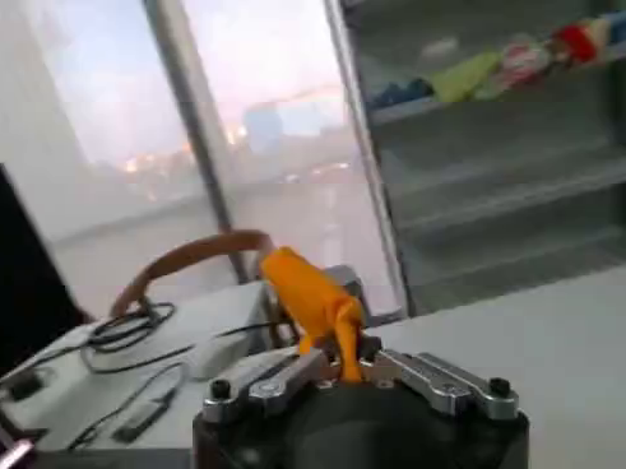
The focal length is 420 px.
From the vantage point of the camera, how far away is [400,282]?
4.279 feet

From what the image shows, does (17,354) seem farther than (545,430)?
Yes

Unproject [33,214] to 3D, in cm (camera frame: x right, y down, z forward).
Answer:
(-133.6, -9.4, 202.9)

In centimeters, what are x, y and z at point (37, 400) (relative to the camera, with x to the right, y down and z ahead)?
(-50.2, 30.4, 76.7)

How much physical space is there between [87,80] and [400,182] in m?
1.421

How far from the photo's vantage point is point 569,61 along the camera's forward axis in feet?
3.772

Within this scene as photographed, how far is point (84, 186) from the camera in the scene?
6.500ft

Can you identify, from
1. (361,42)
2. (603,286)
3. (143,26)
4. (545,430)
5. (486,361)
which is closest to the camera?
(545,430)

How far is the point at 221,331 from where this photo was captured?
0.825 metres

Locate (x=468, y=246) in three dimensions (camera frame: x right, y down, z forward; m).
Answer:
(0.630, 0.050, 1.686)

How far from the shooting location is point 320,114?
71.00 inches

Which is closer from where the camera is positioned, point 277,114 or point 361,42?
point 361,42

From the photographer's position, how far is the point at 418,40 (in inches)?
59.97

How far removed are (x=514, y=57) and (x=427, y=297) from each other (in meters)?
0.880

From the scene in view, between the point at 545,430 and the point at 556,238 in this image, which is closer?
the point at 545,430

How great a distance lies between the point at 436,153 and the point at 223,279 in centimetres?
110.4

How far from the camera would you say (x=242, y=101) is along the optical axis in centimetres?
182.6

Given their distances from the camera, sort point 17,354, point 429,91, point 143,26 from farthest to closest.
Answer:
1. point 143,26
2. point 429,91
3. point 17,354

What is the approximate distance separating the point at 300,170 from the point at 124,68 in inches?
34.28

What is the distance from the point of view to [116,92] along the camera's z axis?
1.854 metres

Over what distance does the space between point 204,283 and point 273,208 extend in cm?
48.3

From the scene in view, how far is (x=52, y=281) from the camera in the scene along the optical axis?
0.768m

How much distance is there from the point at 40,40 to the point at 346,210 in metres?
1.501
